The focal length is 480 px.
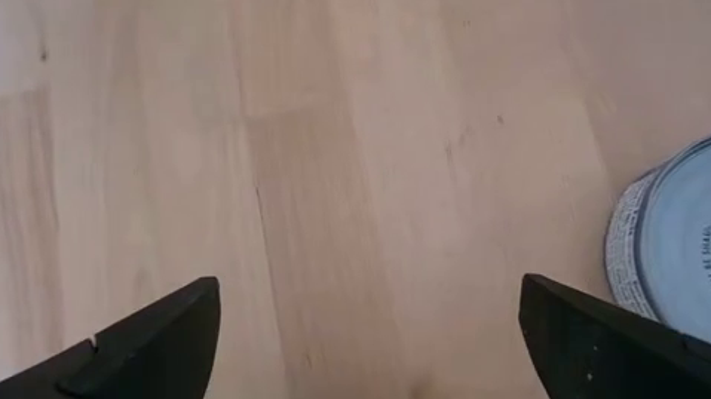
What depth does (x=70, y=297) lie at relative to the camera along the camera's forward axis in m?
0.20

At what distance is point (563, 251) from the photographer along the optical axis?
0.19m

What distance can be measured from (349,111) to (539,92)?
80 mm

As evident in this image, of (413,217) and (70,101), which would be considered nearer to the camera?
(413,217)

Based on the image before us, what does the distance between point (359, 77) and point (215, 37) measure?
0.237ft

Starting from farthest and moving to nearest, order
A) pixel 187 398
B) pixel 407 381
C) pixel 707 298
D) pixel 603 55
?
pixel 603 55
pixel 407 381
pixel 707 298
pixel 187 398

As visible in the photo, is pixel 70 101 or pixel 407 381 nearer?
pixel 407 381

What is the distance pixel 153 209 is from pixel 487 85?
0.16 meters

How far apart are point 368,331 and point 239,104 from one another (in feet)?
0.38

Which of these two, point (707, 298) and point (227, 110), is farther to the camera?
point (227, 110)

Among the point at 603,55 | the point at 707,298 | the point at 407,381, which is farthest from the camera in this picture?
the point at 603,55

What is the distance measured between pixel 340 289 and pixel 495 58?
0.12 meters

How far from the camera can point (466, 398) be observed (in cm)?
18.2

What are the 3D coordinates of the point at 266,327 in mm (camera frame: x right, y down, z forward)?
(-37, 53, 195)

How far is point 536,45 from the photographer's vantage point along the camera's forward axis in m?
0.21

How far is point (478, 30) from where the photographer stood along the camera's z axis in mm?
216

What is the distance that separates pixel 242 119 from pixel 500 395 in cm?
15.6

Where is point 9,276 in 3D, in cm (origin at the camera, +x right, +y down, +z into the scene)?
(-15.9, 3.5, 20.9)

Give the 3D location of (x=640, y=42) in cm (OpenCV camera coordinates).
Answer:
(11.9, -6.6, 20.9)

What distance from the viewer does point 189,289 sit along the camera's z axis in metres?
0.10

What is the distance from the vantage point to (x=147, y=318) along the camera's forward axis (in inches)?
3.16

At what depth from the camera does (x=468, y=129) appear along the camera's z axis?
0.677ft

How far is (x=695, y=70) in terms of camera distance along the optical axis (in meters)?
0.20
